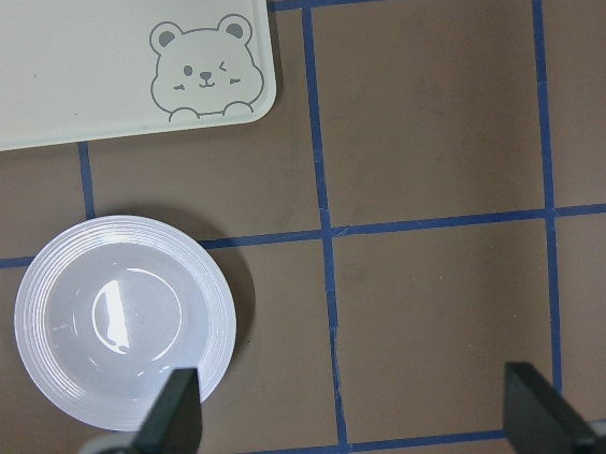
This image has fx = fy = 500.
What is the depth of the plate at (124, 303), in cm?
50.9
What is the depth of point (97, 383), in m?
0.518
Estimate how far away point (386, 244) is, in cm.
53.2
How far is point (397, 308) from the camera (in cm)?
53.8
